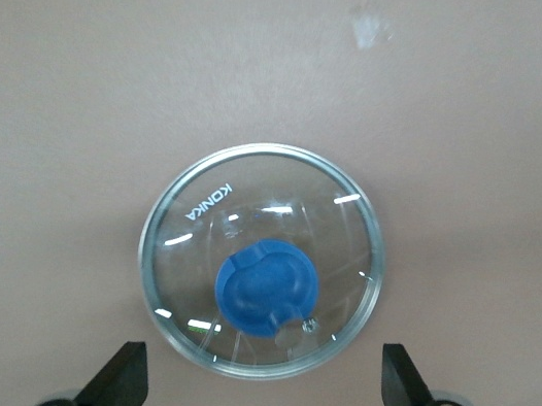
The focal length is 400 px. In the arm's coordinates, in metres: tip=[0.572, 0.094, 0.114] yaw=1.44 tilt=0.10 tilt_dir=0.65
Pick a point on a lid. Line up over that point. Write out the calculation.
Lid: at (262, 251)
Spot straight below the gripper: (265, 285)
Offset right in the image ≈ -0.001 m
Offset up in the image ≈ 0.019 m
Image right, in the arm's axes = (cos(yaw), sin(yaw)) = (cos(1.44), sin(1.44)) = (0.130, 0.991)
Image up, in the arm's axes = (-sin(yaw), cos(yaw)) = (-0.991, 0.130)
Move = offset right × image right + offset up × image up = -0.001 × (0.130, 0.991) + 0.019 × (-0.991, 0.130) = (-0.019, 0.001) m
New position = tip + move = (0.572, 0.094) + (-0.019, 0.001) = (0.553, 0.095) m
Length of the move = √((-0.019)² + 0.001²) = 0.019 m
Lined up before the move (within 0.02 m)? 0.019 < 0.02, so yes
